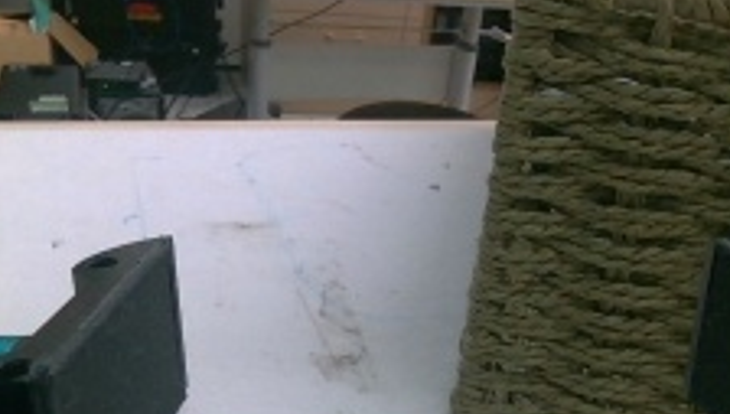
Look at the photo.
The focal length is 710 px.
Input: Give me the difference in range between the spot at pixel [415, 57] and the spot at pixel [57, 148], the first being farther. I need it in meters. Format: JSON
Output: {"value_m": 1.624}
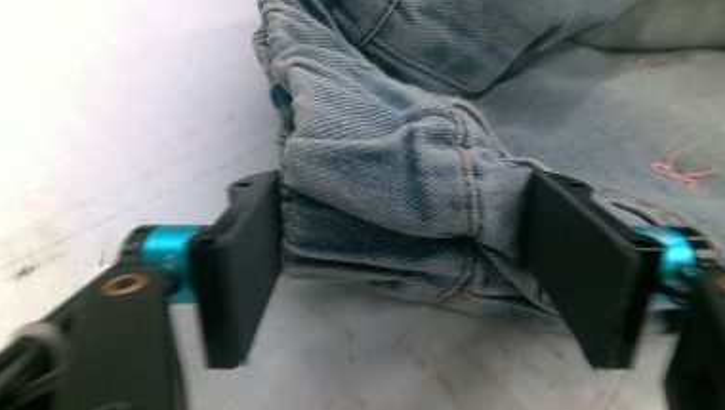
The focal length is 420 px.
Input: Give me the difference in range between the spot at pixel [678, 60] and the spot at pixel [697, 348], the first being farther. I need it in meters. Format: JSON
Output: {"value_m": 0.128}
